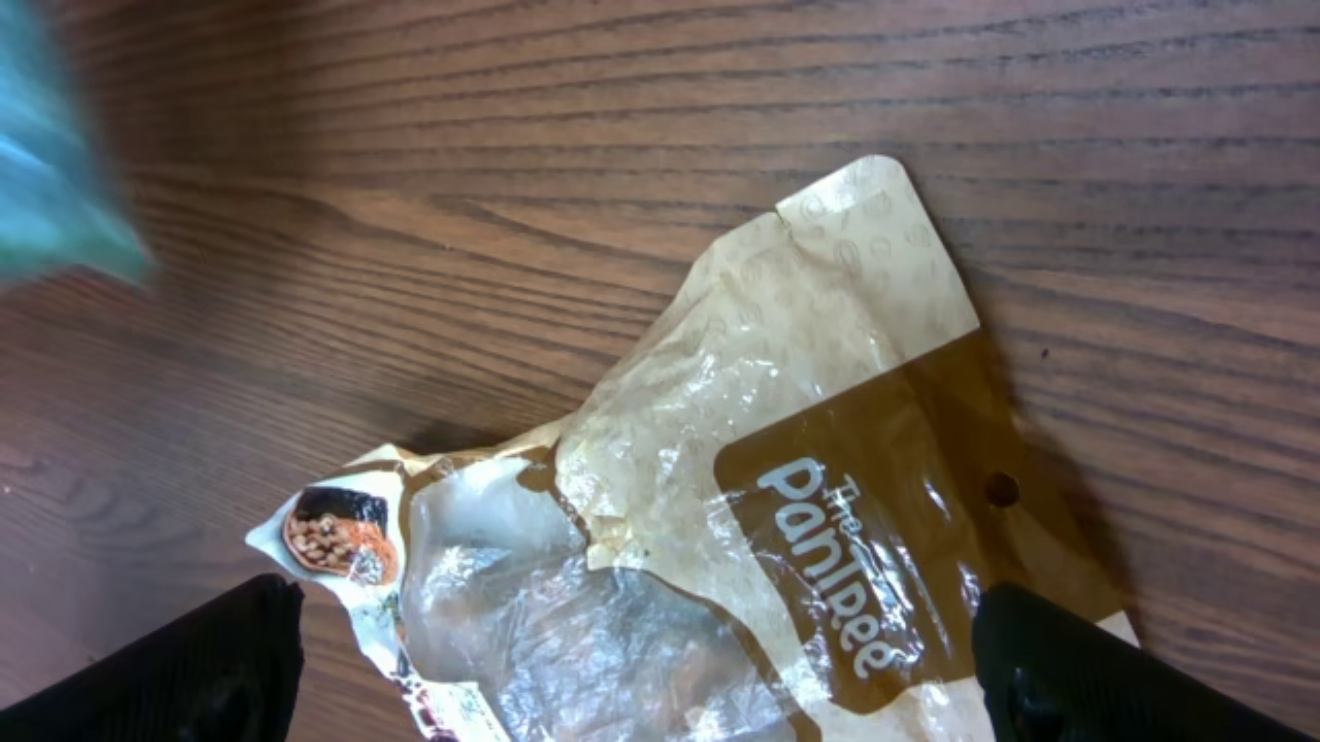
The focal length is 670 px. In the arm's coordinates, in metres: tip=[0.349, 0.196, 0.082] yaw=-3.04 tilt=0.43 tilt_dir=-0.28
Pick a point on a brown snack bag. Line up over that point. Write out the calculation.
Brown snack bag: pixel (698, 574)
Going straight down, the gripper lands at: (758, 463)
Error right in the picture ≈ -0.013 m
Error up in the picture ≈ -0.031 m
Picture right, in the arm's axes = (cos(yaw), sin(yaw)) = (cos(-3.04), sin(-3.04)) = (-0.995, -0.101)
Picture up, in the arm's axes = (-sin(yaw), cos(yaw)) = (0.101, -0.995)
Move = error right × picture right + error up × picture up = -0.013 × (-0.995, -0.101) + (-0.031) × (0.101, -0.995) = (0.010, 0.032) m
Target = tip + move = (0.349, 0.196) + (0.010, 0.032) = (0.359, 0.228) m
Distance to move = √(0.010² + 0.032²) = 0.034 m
Lined up already (within 0.02 m)? 0.034 ≥ 0.02, so no
